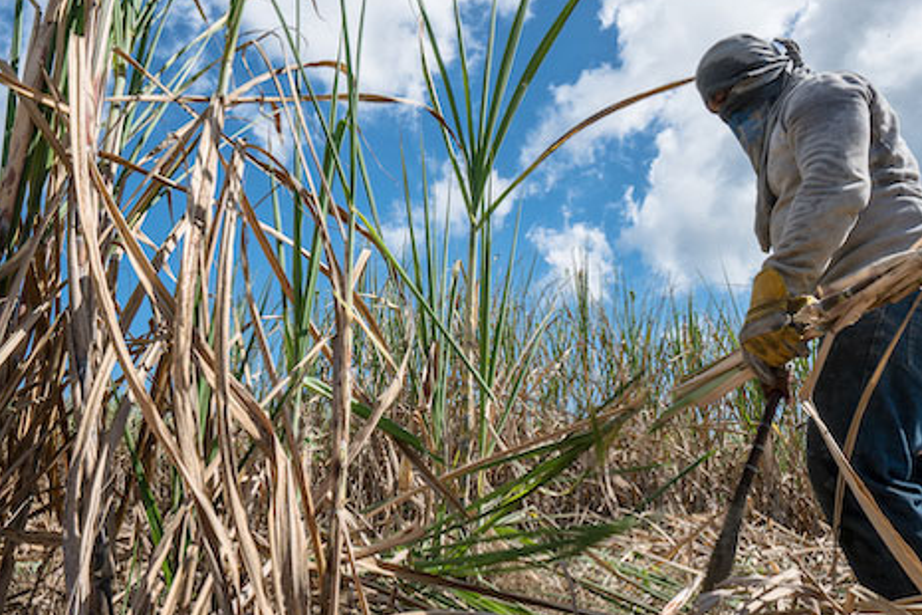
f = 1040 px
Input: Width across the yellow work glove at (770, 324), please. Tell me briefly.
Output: 0.13 m or so.
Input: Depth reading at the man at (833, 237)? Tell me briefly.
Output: 2.78 m from the camera.
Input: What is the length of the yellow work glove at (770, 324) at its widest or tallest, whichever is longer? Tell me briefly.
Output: Estimated 0.27 m.
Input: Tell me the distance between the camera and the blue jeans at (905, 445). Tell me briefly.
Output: Depth: 2.77 m.
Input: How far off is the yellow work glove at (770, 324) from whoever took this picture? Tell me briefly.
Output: 2.46 m or so.
